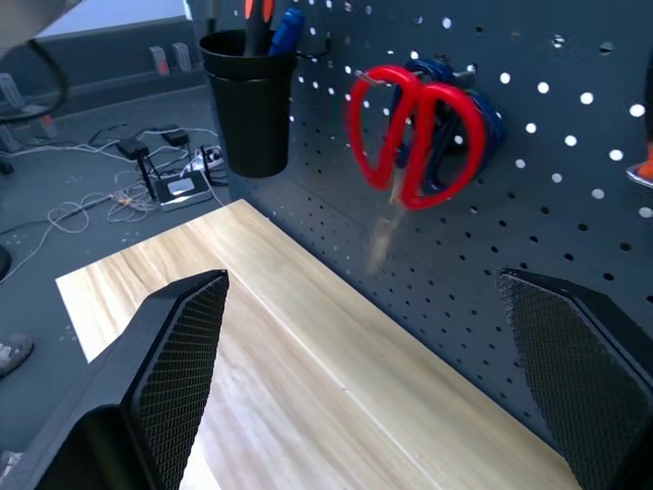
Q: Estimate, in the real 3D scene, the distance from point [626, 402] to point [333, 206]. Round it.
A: Around 16 inches.
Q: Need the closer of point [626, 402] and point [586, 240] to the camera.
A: Point [626, 402].
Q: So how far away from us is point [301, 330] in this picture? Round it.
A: Around 18 inches.
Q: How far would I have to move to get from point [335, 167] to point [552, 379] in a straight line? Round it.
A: Around 14 inches.
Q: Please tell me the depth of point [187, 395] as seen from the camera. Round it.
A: Around 3 inches.
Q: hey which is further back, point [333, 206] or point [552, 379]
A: Point [333, 206].
